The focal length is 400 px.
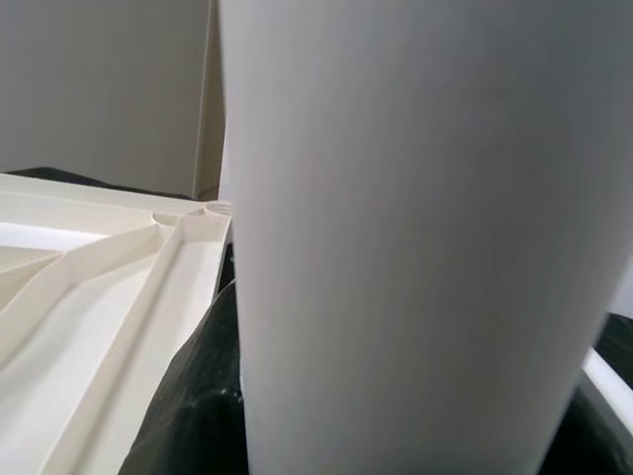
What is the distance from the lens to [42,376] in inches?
8.58

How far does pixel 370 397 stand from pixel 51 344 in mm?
254

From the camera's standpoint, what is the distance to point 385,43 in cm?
4.6

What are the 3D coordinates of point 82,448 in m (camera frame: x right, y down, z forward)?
(-0.102, 0.097, 0.173)

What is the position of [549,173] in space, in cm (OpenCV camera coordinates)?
(2.9, -0.7, 4.9)

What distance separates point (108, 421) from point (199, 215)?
25.8 cm

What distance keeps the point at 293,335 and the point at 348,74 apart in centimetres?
3.8

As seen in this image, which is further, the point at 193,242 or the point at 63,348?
the point at 193,242

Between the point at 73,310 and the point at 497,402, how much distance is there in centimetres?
29.6

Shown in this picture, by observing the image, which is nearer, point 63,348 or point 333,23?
point 333,23

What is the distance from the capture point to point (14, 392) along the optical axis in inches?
8.08

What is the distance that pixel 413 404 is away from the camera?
6.1 centimetres

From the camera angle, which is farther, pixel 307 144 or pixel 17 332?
pixel 17 332

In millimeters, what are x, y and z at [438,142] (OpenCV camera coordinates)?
(15, -10, 48)

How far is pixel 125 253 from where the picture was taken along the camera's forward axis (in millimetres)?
352

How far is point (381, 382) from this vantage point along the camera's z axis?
60 millimetres

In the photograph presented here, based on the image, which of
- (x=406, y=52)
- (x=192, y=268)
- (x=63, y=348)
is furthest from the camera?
(x=192, y=268)

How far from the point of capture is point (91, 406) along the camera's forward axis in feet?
0.636

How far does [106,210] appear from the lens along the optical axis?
1.346 feet

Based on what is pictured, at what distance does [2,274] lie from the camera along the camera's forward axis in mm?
278

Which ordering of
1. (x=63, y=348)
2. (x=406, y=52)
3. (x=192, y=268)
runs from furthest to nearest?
(x=192, y=268)
(x=63, y=348)
(x=406, y=52)

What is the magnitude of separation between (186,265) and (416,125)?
1.099 ft
